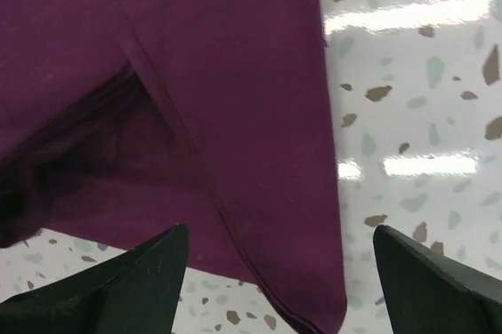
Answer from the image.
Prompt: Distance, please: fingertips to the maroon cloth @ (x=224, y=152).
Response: 14.3 cm.

